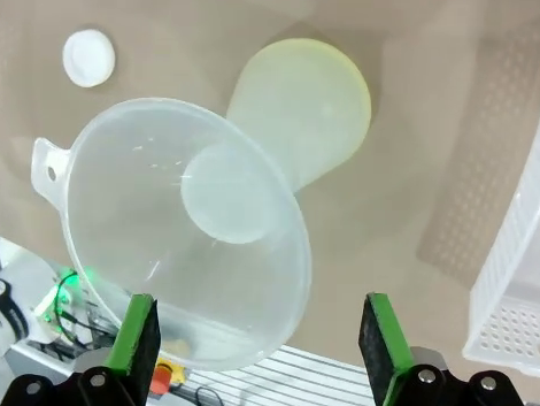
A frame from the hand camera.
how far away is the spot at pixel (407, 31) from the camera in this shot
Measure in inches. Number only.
10.7
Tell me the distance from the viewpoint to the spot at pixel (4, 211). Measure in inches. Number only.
19.2
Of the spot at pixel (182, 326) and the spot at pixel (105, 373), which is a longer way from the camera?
spot at pixel (182, 326)
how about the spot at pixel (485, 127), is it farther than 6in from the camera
Yep
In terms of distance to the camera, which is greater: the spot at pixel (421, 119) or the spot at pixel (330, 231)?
spot at pixel (330, 231)
